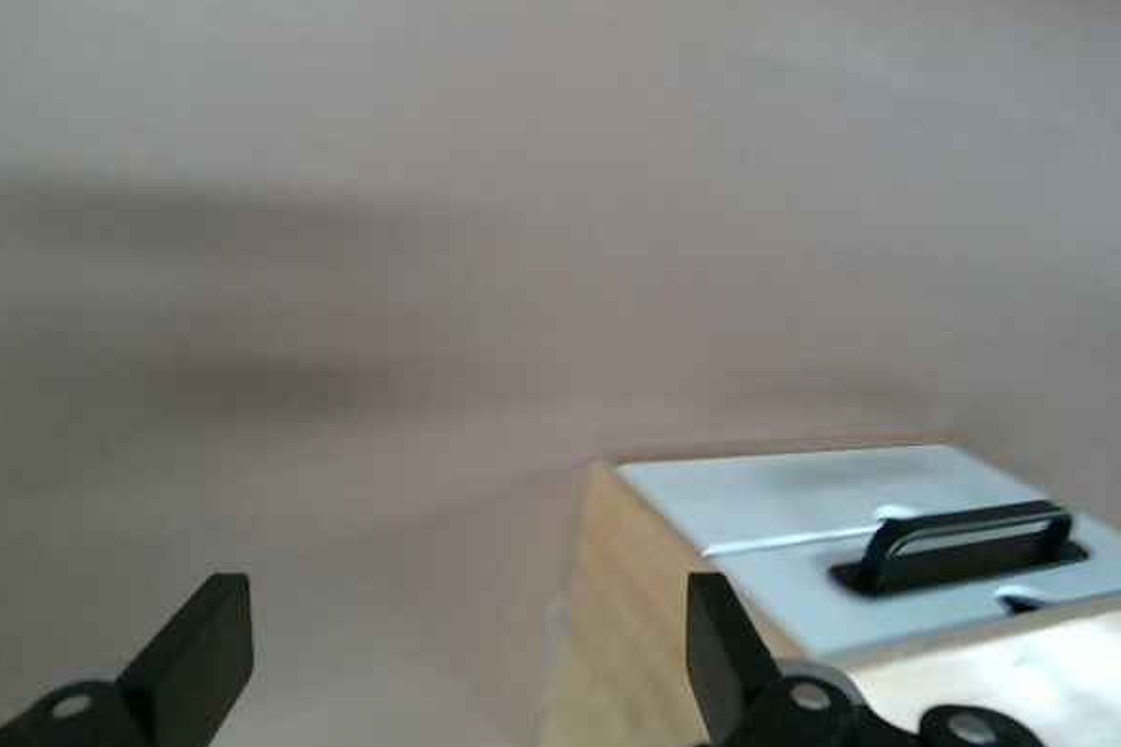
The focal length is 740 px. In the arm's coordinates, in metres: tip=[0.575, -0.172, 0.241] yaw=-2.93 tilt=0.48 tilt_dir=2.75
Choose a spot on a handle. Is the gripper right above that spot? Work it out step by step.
Handle: pixel (959, 544)
Going straight down, the gripper lands at: (307, 282)
Offset right in the picture: about 0.309 m
Offset up in the picture: about -0.148 m
Picture right, in the arm's axes = (cos(yaw), sin(yaw)) = (cos(-2.93), sin(-2.93)) = (-0.978, -0.210)
Picture up, in the arm's axes = (-sin(yaw), cos(yaw)) = (0.210, -0.978)
Move = offset right * picture right + offset up * picture up = 0.309 * (-0.978, -0.210) + (-0.148) * (0.210, -0.978) = (-0.333, 0.080) m
Goal = tip + move = (0.575, -0.172) + (-0.333, 0.080) = (0.242, -0.092) m
Length of the move = sqrt((-0.333)^2 + 0.080^2) = 0.342 m
Lined up (within 0.02 m)? 0.342 >= 0.02, so no
